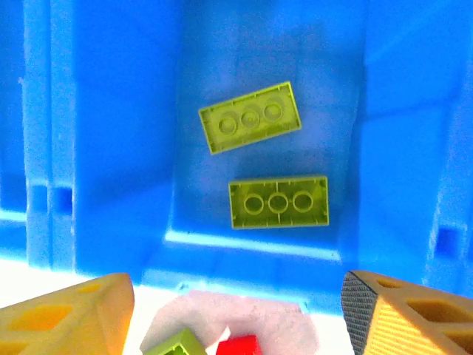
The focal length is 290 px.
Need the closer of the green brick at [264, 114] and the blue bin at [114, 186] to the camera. blue bin
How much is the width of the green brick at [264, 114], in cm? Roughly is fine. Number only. 3
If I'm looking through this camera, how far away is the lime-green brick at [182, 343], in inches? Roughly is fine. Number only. 9
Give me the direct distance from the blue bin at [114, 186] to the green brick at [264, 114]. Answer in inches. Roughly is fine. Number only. 4
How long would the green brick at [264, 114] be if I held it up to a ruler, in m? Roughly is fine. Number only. 0.06
